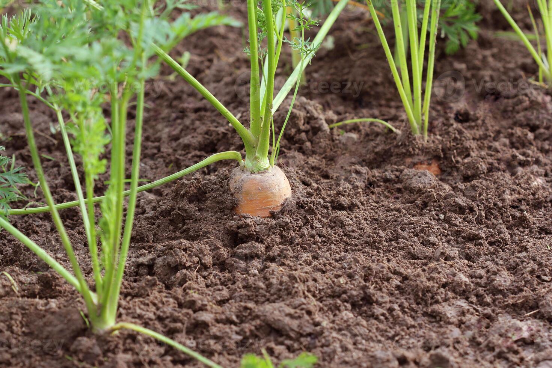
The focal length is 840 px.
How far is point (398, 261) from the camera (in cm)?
53.3
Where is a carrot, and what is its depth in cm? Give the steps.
Location: (259, 191)
Edges: (231, 191), (291, 190)
Size in pixels = sqrt((291 - 231)^2 + (191 - 190)^2) = 60 px
Real size ≈ 4.0 cm
Distance from the camera = focal length * real size / size in pixels = 840 * 4.0 / 60 = 56.0 cm
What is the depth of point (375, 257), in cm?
53.1
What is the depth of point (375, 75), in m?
0.74
